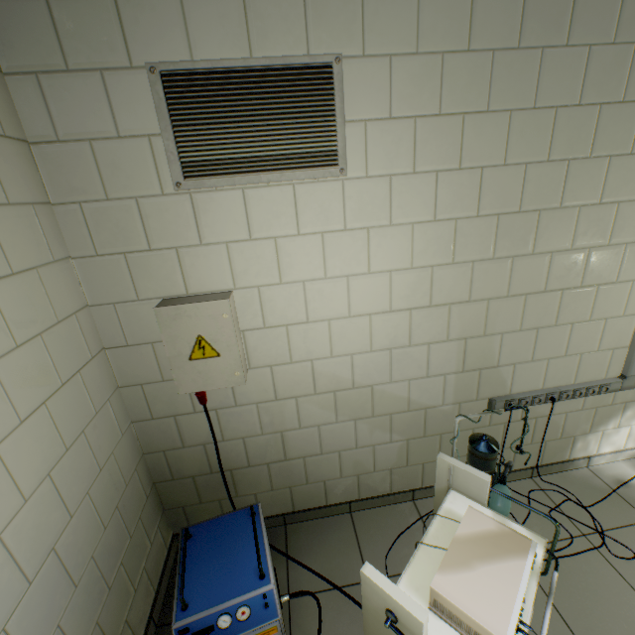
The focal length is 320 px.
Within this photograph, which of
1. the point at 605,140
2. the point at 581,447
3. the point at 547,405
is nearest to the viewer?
the point at 605,140

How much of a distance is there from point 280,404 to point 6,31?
2.09m

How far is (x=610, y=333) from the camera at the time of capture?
2.19 metres

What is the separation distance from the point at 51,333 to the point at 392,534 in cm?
241

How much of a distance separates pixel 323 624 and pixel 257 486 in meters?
0.84

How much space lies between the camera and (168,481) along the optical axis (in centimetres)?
212

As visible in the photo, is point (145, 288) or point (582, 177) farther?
point (582, 177)

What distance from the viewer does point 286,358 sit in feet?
6.30

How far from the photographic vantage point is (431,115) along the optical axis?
1555 mm

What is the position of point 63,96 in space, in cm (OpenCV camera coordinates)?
(-107, -93, 134)

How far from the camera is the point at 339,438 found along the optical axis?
2.19 m

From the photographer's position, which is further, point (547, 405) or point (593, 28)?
point (547, 405)

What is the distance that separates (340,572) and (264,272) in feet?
6.50

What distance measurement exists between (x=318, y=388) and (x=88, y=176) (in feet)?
5.34

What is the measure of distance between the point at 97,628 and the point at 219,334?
4.60 ft

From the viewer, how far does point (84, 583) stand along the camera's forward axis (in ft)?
4.51

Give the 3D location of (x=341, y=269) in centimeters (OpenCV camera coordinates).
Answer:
(14, -27, 177)

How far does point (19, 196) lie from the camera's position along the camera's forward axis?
1.29 metres

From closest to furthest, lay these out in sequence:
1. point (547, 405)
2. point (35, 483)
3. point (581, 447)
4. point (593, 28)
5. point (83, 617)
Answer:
point (35, 483)
point (83, 617)
point (593, 28)
point (547, 405)
point (581, 447)

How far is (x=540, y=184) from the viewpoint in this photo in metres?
1.75

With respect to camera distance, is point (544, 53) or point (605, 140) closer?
point (544, 53)

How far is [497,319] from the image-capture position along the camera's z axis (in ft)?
6.64

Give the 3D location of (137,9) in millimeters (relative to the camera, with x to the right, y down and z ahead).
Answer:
(-722, -1235, 1272)
